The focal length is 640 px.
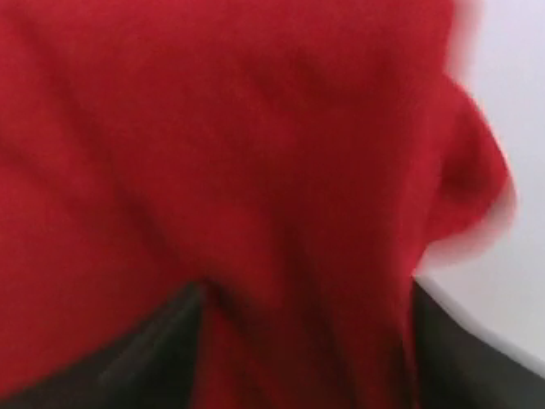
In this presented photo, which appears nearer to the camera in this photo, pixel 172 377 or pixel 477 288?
pixel 172 377

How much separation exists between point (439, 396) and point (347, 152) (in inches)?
2.59

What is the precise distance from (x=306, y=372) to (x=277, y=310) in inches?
0.59

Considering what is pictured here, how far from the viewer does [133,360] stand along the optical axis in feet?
0.323

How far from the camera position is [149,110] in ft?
0.511

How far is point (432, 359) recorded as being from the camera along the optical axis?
96 millimetres

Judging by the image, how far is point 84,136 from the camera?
162 millimetres

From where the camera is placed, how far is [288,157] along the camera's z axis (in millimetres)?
147

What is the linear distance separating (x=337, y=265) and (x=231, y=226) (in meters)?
0.027

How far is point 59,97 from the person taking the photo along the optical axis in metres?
0.162

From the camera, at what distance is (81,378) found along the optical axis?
3.66 inches

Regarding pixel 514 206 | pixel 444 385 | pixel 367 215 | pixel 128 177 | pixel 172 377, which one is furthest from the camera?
pixel 514 206

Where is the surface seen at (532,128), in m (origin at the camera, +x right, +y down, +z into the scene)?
(0.105, -0.031, 0.251)

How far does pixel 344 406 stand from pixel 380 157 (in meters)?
0.054

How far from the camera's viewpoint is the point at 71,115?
0.531 feet

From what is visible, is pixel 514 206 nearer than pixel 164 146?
No

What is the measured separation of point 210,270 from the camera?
14.9 cm

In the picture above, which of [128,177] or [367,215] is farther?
[128,177]

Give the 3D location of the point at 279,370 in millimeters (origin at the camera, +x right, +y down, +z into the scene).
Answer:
(2, 37, 144)

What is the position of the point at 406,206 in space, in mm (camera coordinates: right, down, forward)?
(29, 1, 134)

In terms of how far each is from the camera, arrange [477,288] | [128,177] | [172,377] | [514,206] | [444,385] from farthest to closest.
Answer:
[477,288], [514,206], [128,177], [172,377], [444,385]

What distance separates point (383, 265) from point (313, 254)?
0.054 feet
